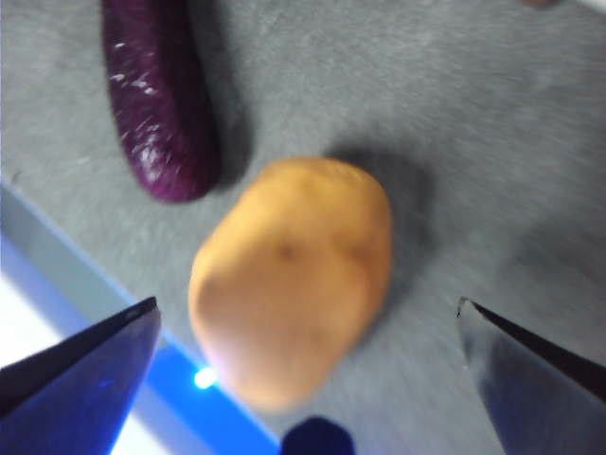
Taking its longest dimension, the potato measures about 0.08 m.
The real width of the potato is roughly 0.06 m.
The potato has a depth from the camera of 0.13 m.
